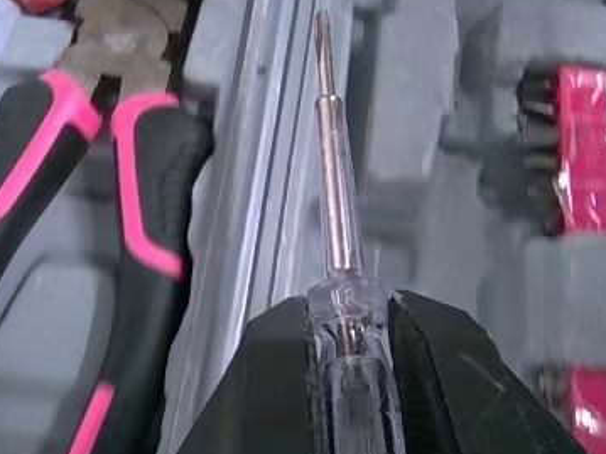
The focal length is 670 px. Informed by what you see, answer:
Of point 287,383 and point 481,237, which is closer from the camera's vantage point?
point 287,383

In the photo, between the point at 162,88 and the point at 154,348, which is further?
the point at 162,88

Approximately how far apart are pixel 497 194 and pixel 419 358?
9.6 centimetres

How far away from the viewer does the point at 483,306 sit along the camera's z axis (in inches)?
6.13

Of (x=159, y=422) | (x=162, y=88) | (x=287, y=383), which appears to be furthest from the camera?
(x=162, y=88)

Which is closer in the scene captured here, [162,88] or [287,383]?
[287,383]

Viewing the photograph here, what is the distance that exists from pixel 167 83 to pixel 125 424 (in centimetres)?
7.6

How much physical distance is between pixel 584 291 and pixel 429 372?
8.2 centimetres

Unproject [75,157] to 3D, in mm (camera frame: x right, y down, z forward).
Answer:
(-51, -15, 147)

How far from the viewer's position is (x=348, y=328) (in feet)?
0.289

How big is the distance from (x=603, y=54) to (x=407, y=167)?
60 millimetres

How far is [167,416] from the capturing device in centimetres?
12.5

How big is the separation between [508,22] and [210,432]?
0.141m

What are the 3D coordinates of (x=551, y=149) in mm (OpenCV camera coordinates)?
(59, -18, 160)

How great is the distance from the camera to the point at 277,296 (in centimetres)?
13.4

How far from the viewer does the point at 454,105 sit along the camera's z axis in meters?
0.169

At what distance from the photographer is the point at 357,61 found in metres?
0.166

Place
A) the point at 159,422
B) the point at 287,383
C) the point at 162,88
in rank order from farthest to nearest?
the point at 162,88 > the point at 159,422 > the point at 287,383

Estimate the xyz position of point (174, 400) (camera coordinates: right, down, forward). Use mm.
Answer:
(-24, 33, 125)

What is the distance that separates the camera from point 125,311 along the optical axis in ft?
0.430

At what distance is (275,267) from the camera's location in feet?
0.444

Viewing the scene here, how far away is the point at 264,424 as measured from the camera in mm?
66
